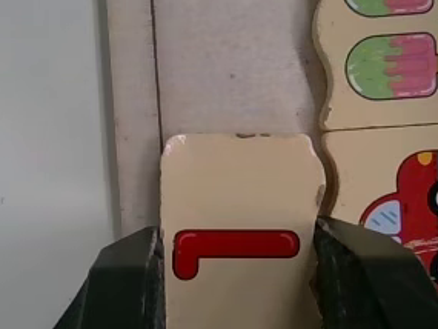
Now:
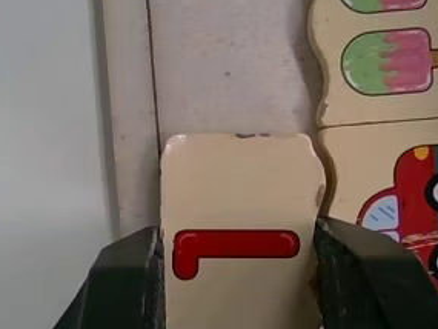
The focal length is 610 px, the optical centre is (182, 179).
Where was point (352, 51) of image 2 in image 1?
[357, 55]
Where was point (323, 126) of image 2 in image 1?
[326, 130]
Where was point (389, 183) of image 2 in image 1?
[392, 188]
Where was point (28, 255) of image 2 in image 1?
[29, 255]
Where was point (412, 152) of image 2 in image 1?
[416, 158]
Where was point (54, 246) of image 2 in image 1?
[55, 246]
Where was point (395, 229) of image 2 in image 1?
[397, 235]
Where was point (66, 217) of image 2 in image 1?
[68, 217]
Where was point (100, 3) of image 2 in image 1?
[104, 3]
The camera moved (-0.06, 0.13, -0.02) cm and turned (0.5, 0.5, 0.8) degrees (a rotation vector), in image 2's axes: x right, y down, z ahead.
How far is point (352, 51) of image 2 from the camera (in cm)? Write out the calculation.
In image 1: (357, 55)
Lens distortion: small
Corrected for the turn = (357, 55) rotated by (-0.5, -0.5, -0.8) degrees = (349, 58)
Parallax in y = 58 − 51 = 7 px, too small to triangulate
Depth by eye ≈ 10.5 cm
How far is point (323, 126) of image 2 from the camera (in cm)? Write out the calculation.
In image 1: (326, 130)
Lens distortion: small
Corrected for the turn = (326, 130) rotated by (-0.5, -0.5, -0.8) degrees = (320, 133)
Parallax in y = 133 − 126 = 7 px, too small to triangulate
Depth by eye ≈ 10.7 cm
